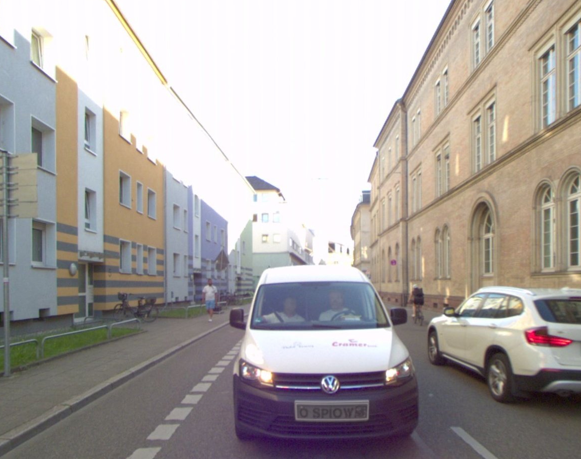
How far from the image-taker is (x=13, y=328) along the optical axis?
1141cm

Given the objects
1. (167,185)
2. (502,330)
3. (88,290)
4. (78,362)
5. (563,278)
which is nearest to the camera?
(502,330)

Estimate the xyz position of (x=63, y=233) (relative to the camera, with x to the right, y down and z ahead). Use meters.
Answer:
(-6.94, 0.17, 13.86)

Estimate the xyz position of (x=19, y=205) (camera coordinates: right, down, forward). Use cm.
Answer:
(-417, -35, 703)

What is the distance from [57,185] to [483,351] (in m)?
12.5

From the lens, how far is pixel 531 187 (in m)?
14.7

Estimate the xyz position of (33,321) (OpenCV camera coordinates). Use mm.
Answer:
(-6968, 2521, 12017)

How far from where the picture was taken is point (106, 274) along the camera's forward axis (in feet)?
54.8

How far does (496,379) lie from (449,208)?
17896 millimetres

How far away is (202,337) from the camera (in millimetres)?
13800

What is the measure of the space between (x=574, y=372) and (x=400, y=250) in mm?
27936

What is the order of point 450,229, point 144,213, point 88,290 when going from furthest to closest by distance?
point 450,229 > point 144,213 > point 88,290

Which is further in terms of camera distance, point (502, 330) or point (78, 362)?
point (78, 362)

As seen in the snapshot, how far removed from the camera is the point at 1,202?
707 centimetres

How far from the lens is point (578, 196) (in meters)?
12.7

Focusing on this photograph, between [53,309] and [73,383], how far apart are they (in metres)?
6.76

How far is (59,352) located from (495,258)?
14572mm

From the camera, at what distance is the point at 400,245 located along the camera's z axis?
105 ft

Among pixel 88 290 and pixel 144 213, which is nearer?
pixel 88 290

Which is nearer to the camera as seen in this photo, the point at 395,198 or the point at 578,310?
the point at 578,310

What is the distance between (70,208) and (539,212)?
1449cm

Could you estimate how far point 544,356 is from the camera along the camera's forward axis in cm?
494

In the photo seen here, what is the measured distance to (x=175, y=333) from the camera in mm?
14295
